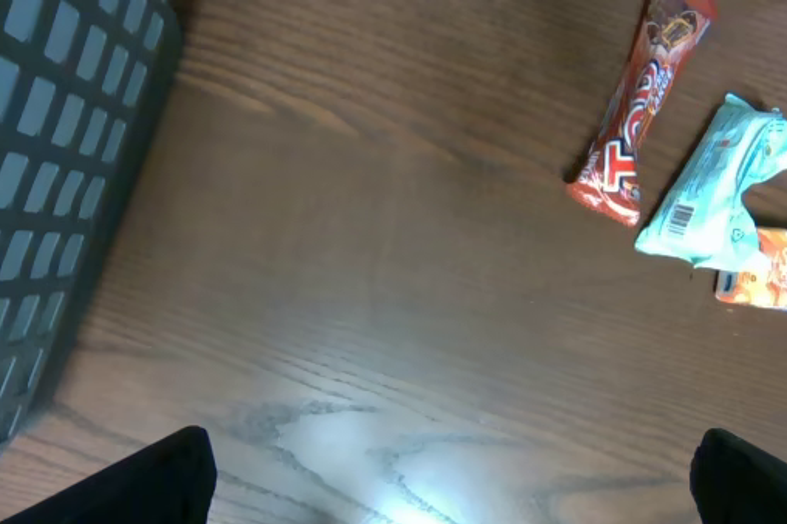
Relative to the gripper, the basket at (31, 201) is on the left.
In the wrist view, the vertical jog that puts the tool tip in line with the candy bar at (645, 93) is 3.7 cm up.
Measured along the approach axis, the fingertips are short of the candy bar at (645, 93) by 28.7 cm.
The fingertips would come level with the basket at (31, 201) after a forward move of 16.7 cm.
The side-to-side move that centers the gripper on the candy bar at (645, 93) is 13.0 cm right.
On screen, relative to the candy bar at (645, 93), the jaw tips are lower.
